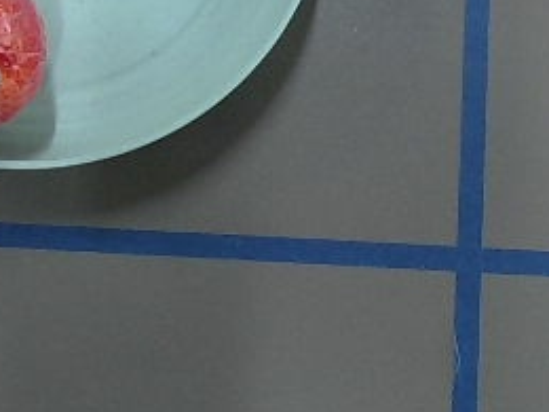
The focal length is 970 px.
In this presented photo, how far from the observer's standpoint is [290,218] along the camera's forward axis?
0.397 m

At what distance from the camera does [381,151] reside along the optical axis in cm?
40.0

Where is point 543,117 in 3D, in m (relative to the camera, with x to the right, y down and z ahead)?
(0.111, -0.037, 0.401)

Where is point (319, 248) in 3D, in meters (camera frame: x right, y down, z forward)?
(0.018, 0.017, 0.395)

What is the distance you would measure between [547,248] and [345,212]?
0.273 feet

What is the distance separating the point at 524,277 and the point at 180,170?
14.6 centimetres

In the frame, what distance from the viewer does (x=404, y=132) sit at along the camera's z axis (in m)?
0.401

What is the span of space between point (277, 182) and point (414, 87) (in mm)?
69

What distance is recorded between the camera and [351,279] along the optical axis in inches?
15.49

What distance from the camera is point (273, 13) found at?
1.271 feet

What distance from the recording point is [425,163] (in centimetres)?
39.9

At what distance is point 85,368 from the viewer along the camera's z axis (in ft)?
1.278

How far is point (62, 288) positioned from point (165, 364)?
0.052 meters

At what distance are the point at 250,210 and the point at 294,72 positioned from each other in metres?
0.060

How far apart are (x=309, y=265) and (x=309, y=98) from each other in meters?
0.069

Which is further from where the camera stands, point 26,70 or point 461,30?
point 461,30

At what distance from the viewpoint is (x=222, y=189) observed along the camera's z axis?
398mm

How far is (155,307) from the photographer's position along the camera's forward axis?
0.392m

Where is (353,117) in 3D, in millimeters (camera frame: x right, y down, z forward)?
(33, -37, 401)

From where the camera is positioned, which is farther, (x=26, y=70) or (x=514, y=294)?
(x=514, y=294)
